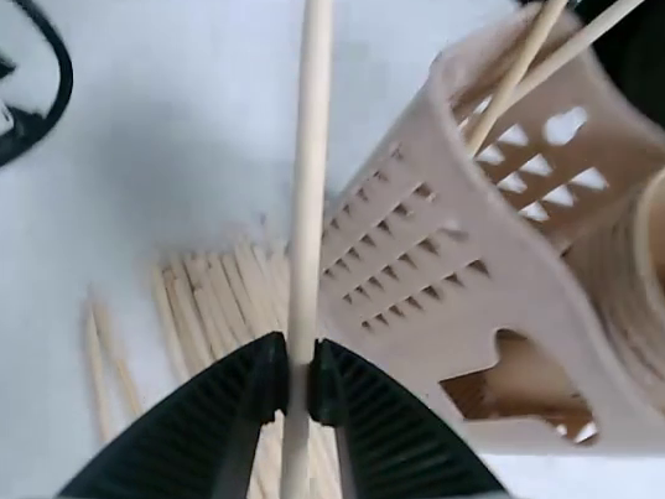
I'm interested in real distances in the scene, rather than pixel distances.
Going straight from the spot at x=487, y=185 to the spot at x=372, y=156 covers 2.2 inches.
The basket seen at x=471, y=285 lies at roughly 7.9 inches from the camera.
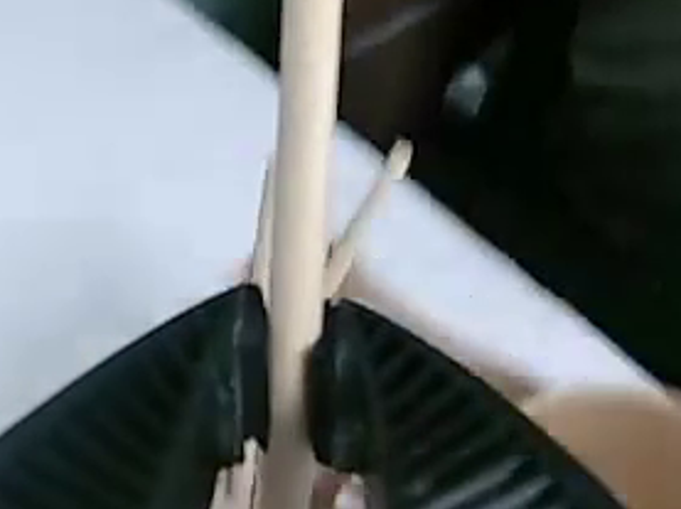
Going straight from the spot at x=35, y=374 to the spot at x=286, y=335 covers 11.6 inches.
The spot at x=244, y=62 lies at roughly 22.1 inches from the camera.
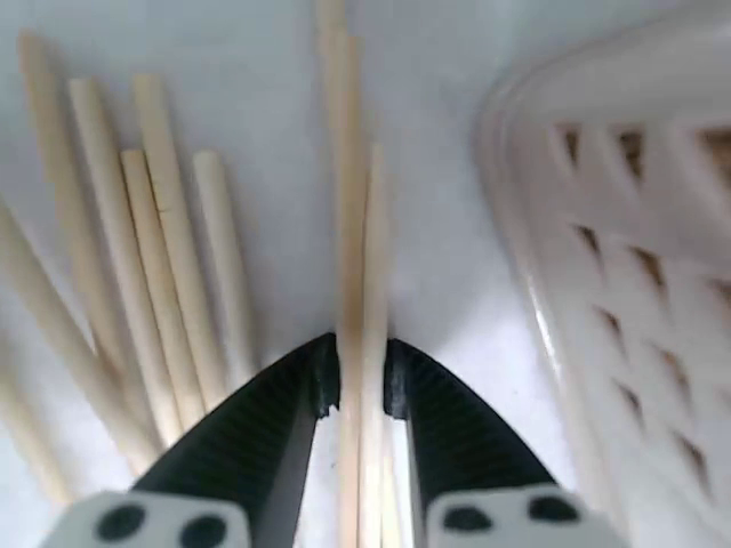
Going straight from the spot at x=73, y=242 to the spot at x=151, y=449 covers 2.5 inches.
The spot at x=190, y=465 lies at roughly 3.5 inches from the camera.
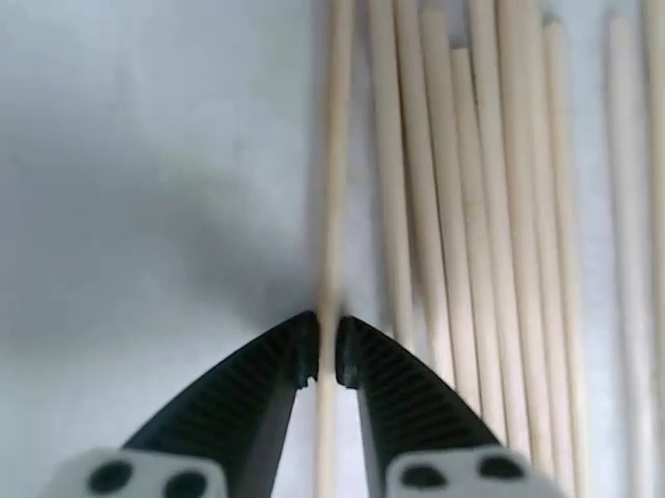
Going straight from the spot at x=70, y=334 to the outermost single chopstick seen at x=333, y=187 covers 3.7 inches.
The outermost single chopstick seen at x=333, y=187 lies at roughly 5.7 inches from the camera.
